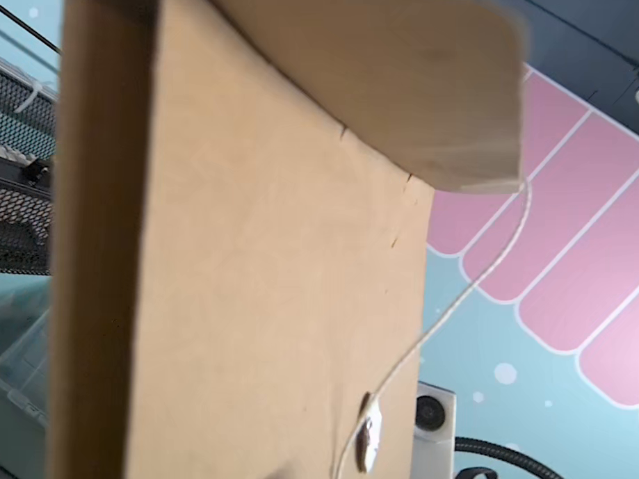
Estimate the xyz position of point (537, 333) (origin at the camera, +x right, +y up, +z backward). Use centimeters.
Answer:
(32.4, -13.9, -81.3)

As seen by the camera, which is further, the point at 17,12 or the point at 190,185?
the point at 17,12

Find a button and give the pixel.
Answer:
(368,441)

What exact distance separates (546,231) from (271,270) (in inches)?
32.58

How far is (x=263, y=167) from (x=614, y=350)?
86.3cm

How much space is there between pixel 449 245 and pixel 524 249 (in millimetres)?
107

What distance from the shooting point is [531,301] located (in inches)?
32.27

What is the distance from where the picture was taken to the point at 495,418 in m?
0.807

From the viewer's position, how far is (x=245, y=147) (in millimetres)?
63

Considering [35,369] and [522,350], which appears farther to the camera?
[522,350]

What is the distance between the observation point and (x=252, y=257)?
6.9 centimetres

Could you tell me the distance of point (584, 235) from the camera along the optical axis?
2.695ft

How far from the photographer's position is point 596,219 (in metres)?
0.823

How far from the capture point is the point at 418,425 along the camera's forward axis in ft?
1.102

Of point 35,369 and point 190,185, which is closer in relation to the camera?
point 190,185

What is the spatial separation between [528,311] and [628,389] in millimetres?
161

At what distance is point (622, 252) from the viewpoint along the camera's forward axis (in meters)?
0.813

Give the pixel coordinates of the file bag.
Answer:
(238, 319)

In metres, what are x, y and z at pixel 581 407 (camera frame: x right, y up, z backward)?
(0.377, -0.239, -0.795)
